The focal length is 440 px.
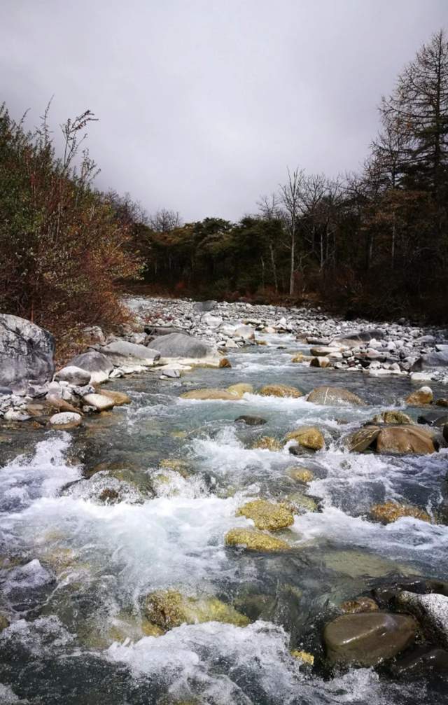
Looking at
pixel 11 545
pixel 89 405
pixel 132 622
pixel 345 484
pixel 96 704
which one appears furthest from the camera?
pixel 89 405

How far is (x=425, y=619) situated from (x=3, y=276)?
8127mm

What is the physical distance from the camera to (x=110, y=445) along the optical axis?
228 inches

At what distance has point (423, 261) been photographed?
61.3ft

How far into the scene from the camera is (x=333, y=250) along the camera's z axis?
31.3 meters

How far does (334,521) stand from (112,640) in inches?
90.5

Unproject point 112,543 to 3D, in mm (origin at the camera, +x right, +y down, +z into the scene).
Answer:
(-949, 1624, 3748)

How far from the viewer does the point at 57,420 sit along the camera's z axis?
641 cm

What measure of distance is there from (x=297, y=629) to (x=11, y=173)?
8.94 meters

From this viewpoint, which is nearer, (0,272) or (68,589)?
(68,589)

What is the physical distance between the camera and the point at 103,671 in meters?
2.52

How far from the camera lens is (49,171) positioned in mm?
9516

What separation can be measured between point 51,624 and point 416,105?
2407 cm

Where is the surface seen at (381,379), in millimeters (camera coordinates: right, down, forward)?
(3596, 625, 10094)

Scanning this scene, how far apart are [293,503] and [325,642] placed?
5.99 feet

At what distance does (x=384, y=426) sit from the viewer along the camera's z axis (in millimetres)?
6520

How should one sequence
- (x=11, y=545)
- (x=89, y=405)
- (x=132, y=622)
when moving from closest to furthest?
(x=132, y=622), (x=11, y=545), (x=89, y=405)

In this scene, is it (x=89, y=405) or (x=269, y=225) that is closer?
(x=89, y=405)

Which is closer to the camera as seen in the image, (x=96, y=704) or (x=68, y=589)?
(x=96, y=704)

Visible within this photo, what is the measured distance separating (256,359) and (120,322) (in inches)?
170

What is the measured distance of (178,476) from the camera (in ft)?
16.1

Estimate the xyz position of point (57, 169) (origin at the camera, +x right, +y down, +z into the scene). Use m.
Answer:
(-3.58, -3.92, 9.47)

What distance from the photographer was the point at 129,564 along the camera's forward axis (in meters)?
3.47
